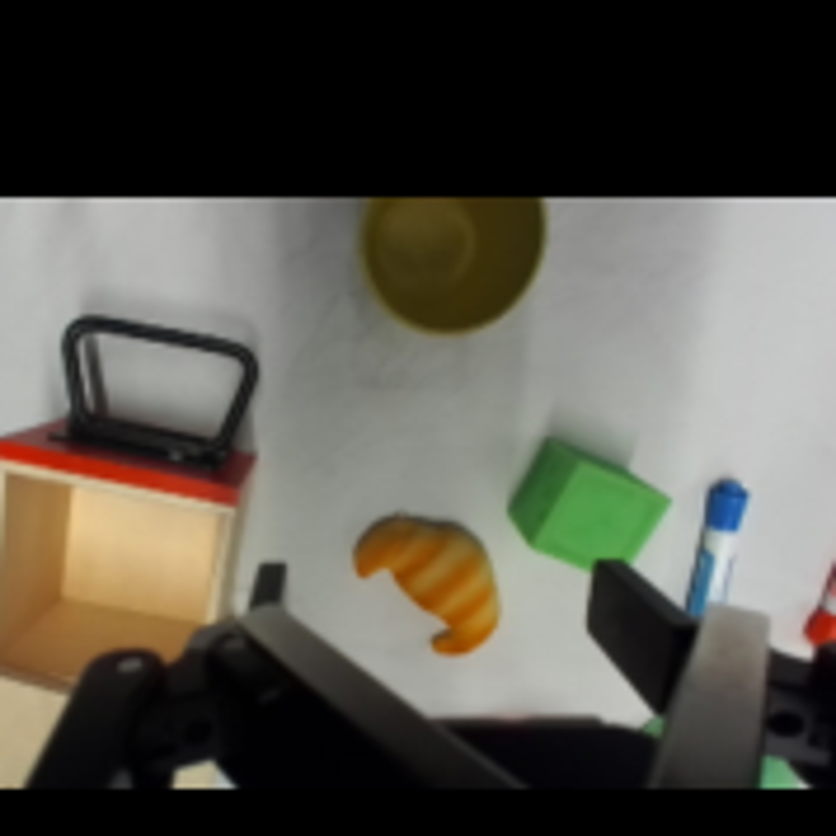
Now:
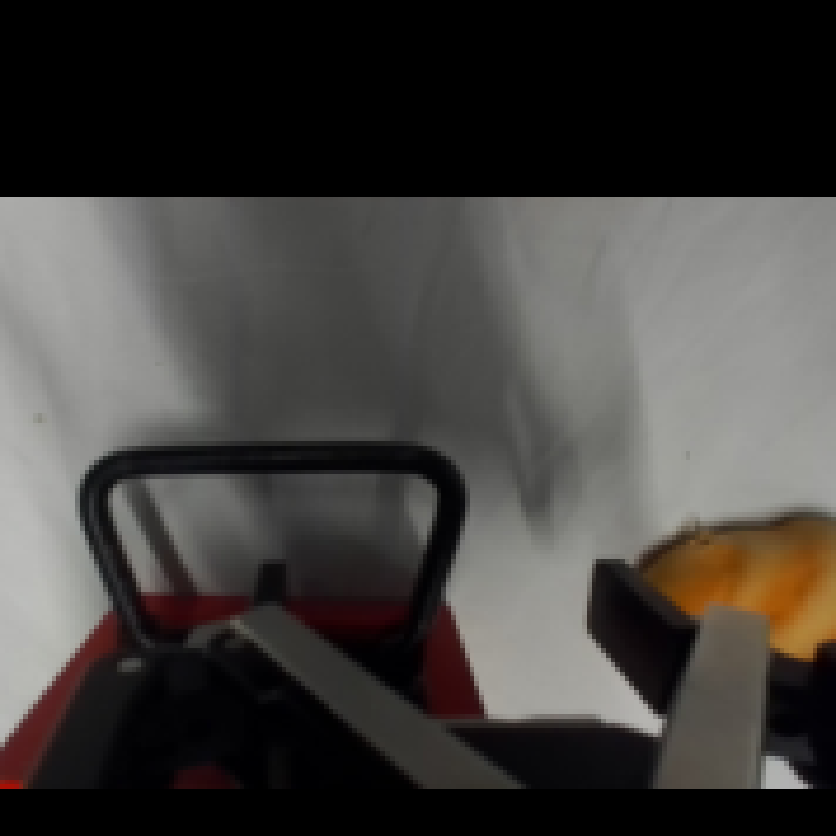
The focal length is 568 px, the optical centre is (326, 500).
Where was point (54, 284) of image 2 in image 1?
[117, 303]
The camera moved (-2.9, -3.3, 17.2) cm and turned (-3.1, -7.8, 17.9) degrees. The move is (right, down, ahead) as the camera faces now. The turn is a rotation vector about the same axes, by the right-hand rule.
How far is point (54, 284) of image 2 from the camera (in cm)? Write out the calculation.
Match in image 1: (117, 303)
Lens distortion: small
With the camera's turn undone = (117, 303) rotated by (3.1, 7.8, -17.9) degrees = (145, 339)
Shift in x = 145 - 54 = 91 px
Pixels from centre = 145 - 326 = -181 px
Depth = (focal length * move right - pixels from centre * move ahead) / shift = (568 * (-2.9) - (-181) * 17.2) / 91 = (-1647.2 - (-3113.2)) / 91 = 1466 / 91 = 16.1 cm
